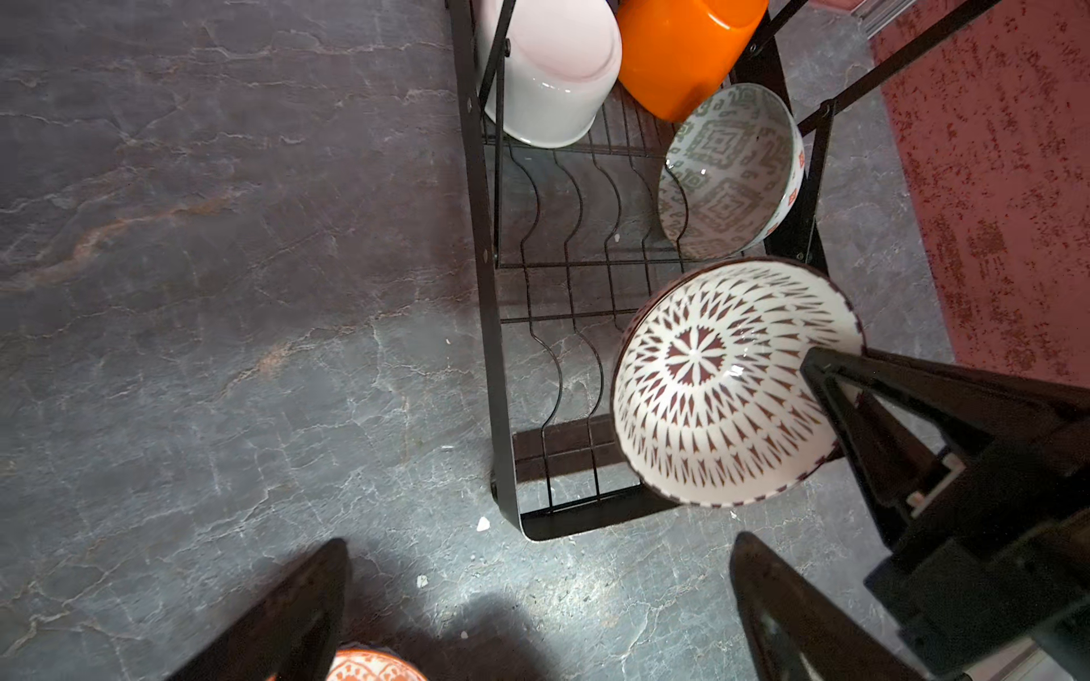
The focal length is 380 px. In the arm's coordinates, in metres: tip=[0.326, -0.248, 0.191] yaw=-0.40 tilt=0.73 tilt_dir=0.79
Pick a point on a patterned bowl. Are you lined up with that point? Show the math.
Patterned bowl: pixel (724, 431)
Where the gripper would land if it went straight down: (453, 472)
Offset right in the image ~ 0.134 m
Offset up in the image ~ 0.025 m
Image right, in the arm's axes = (cos(yaw), sin(yaw)) = (cos(-0.40), sin(-0.40)) = (0.921, -0.389)
Image up, in the arm's axes = (-sin(yaw), cos(yaw)) = (0.389, 0.921)
Move = offset right * image right + offset up * image up = 0.134 * (0.921, -0.389) + 0.025 * (0.389, 0.921) = (0.133, -0.029) m
New position = tip + move = (0.326, -0.248) + (0.133, -0.029) = (0.459, -0.277) m
Distance to move = sqrt(0.133**2 + (-0.029)**2) = 0.136 m
Lined up (within 0.02 m)? 0.136 >= 0.02, so no
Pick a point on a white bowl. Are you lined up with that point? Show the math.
White bowl: pixel (562, 67)
Where the gripper would land if it went straight down: (453, 472)
Offset right in the image ~ 0.052 m
Offset up in the image ~ 0.245 m
Image right, in the arm's axes = (cos(yaw), sin(yaw)) = (cos(-0.40), sin(-0.40)) = (0.921, -0.389)
Image up, in the arm's axes = (-sin(yaw), cos(yaw)) = (0.389, 0.921)
Move = offset right * image right + offset up * image up = 0.052 * (0.921, -0.389) + 0.245 * (0.389, 0.921) = (0.143, 0.205) m
New position = tip + move = (0.326, -0.248) + (0.143, 0.205) = (0.469, -0.043) m
Distance to move = sqrt(0.143**2 + 0.205**2) = 0.250 m
Lined up (within 0.02 m)? 0.250 >= 0.02, so no
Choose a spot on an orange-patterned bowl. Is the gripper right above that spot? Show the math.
Orange-patterned bowl: pixel (683, 38)
Where the gripper would land if it went straight down: (453, 472)
Offset right in the image ~ 0.152 m
Offset up in the image ~ 0.300 m
Image right, in the arm's axes = (cos(yaw), sin(yaw)) = (cos(-0.40), sin(-0.40)) = (0.921, -0.389)
Image up, in the arm's axes = (-sin(yaw), cos(yaw)) = (0.389, 0.921)
Move = offset right * image right + offset up * image up = 0.152 * (0.921, -0.389) + 0.300 * (0.389, 0.921) = (0.257, 0.217) m
New position = tip + move = (0.326, -0.248) + (0.257, 0.217) = (0.583, -0.031) m
Distance to move = sqrt(0.257**2 + 0.217**2) = 0.336 m
Lined up (within 0.02 m)? 0.336 >= 0.02, so no
